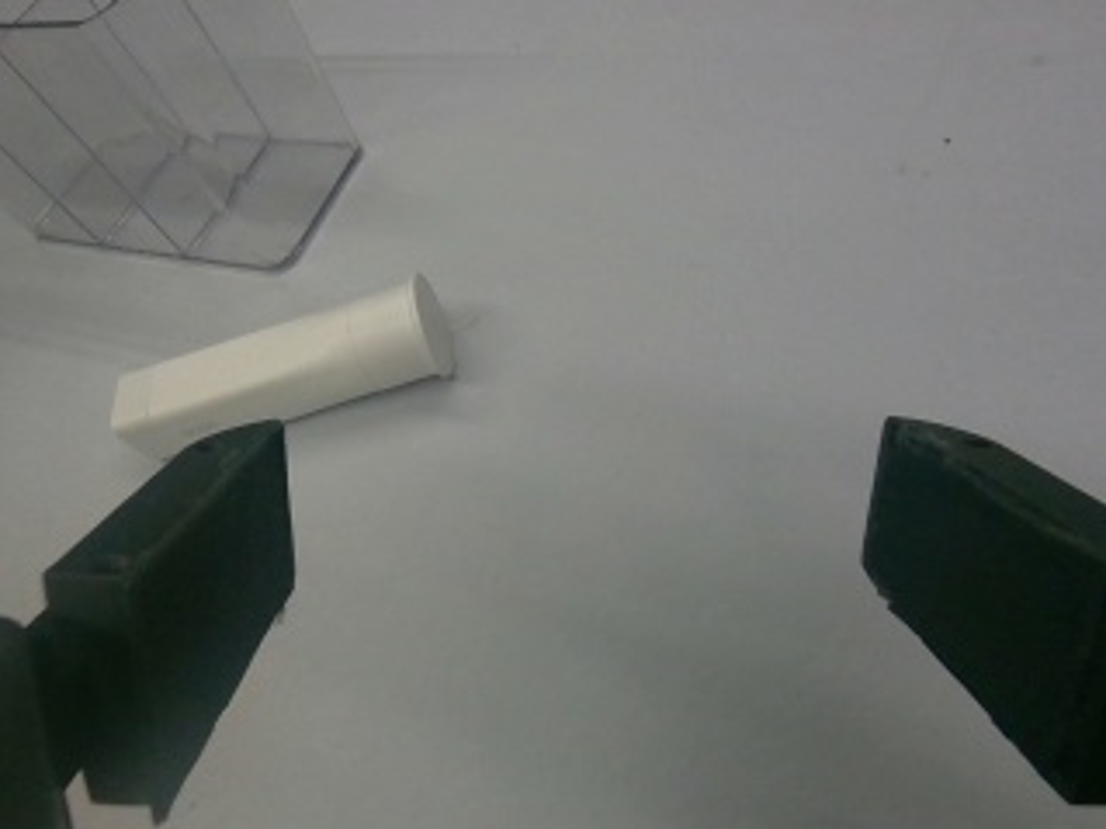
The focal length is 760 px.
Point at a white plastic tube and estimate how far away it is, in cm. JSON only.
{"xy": [369, 345], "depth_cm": 18.1}
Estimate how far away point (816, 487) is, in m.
0.157
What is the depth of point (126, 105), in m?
0.184
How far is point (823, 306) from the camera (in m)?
0.179
